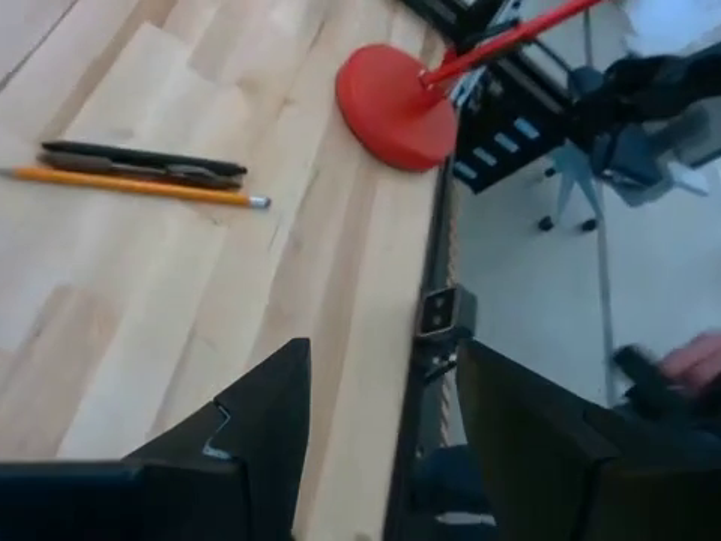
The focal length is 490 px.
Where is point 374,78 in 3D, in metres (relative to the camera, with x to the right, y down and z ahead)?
(0.014, -0.200, 0.510)

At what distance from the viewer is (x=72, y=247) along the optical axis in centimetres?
30.7

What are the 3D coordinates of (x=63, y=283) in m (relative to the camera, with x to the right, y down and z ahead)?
(-0.187, 0.008, 0.297)

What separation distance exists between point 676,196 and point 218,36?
384.4 centimetres

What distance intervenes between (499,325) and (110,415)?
1814 mm

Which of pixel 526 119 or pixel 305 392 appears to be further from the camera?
pixel 526 119

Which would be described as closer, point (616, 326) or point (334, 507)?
point (334, 507)

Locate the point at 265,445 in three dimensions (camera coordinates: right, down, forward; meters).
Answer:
(-0.013, 0.023, 0.064)

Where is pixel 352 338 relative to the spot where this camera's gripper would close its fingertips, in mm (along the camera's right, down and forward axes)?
(-13, 38, 301)

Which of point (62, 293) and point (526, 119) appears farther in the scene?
point (526, 119)

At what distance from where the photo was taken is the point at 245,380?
8.2cm

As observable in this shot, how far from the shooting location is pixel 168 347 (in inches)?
12.66

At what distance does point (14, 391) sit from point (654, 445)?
312 millimetres

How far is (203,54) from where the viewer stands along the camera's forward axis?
42.0cm

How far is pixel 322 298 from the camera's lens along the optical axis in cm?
40.7

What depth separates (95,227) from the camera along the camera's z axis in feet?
1.047

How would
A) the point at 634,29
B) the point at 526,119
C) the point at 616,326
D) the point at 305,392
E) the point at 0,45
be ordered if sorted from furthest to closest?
the point at 634,29, the point at 616,326, the point at 526,119, the point at 0,45, the point at 305,392

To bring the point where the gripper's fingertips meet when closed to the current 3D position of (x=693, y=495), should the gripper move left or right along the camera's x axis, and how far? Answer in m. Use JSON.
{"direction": "right", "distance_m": 0.024}

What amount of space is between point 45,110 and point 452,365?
1.246ft

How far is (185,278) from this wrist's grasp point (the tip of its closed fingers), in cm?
26.9

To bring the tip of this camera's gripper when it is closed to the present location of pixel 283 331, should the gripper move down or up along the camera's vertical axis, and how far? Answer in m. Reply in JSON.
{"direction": "down", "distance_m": 0.027}

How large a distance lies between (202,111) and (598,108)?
61.0 cm

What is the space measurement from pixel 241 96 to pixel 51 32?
0.483ft

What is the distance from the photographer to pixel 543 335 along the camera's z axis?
6.870ft

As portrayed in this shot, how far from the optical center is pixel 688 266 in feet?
10.460

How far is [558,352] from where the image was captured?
6.941ft

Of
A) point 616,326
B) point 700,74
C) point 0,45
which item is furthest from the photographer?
point 616,326
